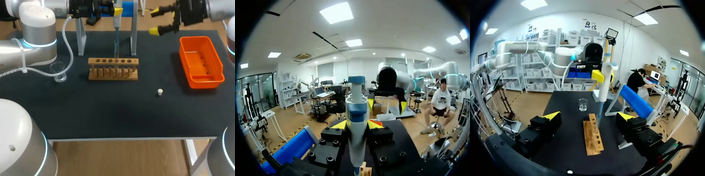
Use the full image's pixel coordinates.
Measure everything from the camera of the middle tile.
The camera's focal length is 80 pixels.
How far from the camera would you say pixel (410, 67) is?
4473 millimetres
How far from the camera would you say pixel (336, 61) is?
5195 millimetres
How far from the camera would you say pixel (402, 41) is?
2145 millimetres
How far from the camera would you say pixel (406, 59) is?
4417 millimetres
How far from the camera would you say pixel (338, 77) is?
5395 millimetres
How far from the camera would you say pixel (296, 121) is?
1900 millimetres
